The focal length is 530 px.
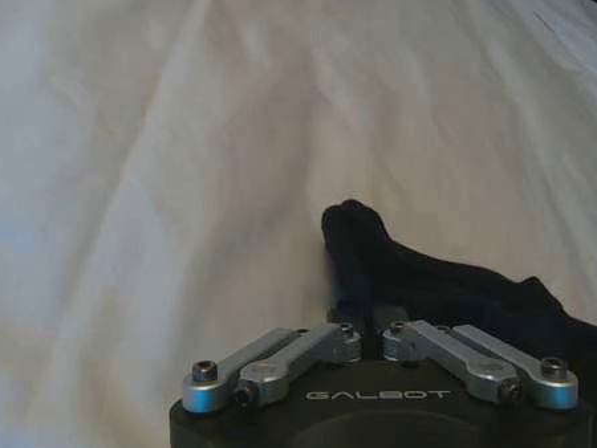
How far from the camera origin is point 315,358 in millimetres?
153

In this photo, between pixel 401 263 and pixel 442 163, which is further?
pixel 442 163

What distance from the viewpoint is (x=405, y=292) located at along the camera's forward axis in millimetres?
266

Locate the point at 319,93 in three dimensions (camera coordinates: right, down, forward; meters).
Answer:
(0.015, -0.094, 0.372)

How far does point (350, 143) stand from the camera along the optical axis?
353 mm

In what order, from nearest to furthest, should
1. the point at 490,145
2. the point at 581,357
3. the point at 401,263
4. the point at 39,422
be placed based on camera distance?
1. the point at 39,422
2. the point at 401,263
3. the point at 581,357
4. the point at 490,145

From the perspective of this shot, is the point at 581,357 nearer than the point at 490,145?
Yes

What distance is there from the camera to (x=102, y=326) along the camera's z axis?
0.609ft

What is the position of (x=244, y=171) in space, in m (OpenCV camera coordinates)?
(-0.027, -0.027, 0.271)

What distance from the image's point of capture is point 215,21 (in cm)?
34.7

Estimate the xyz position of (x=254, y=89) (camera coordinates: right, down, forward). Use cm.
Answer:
(-2.7, -8.4, 32.5)

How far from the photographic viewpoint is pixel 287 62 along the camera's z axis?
37.1 cm

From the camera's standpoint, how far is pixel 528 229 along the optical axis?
424 millimetres

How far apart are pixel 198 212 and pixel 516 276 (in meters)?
0.247

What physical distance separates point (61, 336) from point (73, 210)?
0.053 metres

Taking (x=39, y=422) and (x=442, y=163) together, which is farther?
(x=442, y=163)

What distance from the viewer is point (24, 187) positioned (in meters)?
0.206

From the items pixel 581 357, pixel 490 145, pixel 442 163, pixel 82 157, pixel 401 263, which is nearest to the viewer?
pixel 82 157

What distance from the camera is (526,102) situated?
0.624 meters

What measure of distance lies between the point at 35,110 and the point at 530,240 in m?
0.359

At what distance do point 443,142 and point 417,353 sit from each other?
310mm

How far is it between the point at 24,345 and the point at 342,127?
0.808 ft

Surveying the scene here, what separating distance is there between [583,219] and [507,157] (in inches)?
3.93
